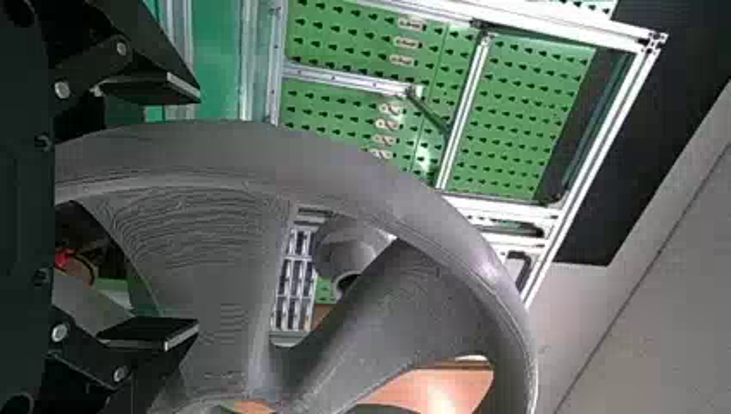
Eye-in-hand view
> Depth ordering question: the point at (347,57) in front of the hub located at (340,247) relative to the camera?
nope
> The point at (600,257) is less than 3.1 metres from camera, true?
yep
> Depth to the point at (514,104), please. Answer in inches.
It's roughly 48.6 inches from the lens.
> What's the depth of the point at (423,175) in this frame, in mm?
Around 1322 millimetres.
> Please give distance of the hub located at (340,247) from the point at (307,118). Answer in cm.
Roughly 94.7 centimetres.
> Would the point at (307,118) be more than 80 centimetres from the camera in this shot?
yep
